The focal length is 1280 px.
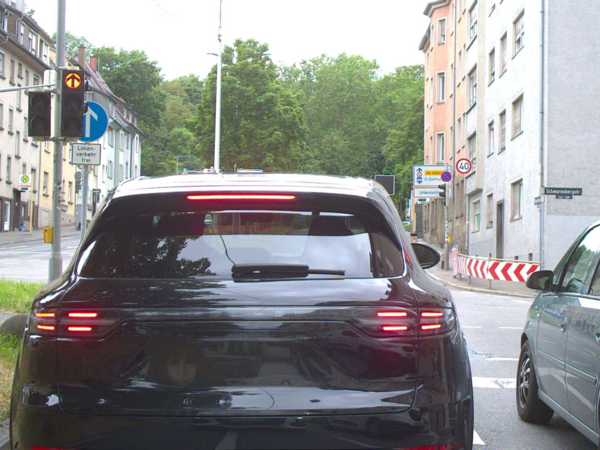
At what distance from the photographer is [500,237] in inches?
1883

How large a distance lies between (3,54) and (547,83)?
42527 mm

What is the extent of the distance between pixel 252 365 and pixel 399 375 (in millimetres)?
566

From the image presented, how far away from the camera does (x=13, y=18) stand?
76.3 meters

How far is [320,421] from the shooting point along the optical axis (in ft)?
15.7

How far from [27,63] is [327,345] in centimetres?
7607

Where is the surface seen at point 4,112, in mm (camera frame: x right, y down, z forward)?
(-16753, -6362, 73004)

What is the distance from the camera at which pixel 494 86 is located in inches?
1976

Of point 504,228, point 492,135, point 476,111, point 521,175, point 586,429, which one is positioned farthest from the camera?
point 476,111

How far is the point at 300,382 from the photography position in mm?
4911

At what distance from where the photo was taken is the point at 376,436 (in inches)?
191

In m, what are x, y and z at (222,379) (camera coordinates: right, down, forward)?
(-0.29, 0.58, 4.85)

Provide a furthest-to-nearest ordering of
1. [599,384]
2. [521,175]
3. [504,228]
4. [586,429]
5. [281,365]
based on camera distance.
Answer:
[504,228]
[521,175]
[586,429]
[599,384]
[281,365]

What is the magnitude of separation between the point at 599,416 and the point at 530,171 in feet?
113

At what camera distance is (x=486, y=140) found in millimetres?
52647

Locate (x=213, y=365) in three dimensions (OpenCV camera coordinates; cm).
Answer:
(-33, 53, 486)

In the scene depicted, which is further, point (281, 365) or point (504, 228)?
point (504, 228)

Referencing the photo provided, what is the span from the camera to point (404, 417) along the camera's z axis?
4865mm

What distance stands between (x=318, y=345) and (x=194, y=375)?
1.60 ft

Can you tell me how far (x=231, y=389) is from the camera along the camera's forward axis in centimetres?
485

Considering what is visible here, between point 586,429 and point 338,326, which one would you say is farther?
point 586,429

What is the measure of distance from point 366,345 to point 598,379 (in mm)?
2345

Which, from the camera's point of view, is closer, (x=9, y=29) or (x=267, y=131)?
(x=267, y=131)
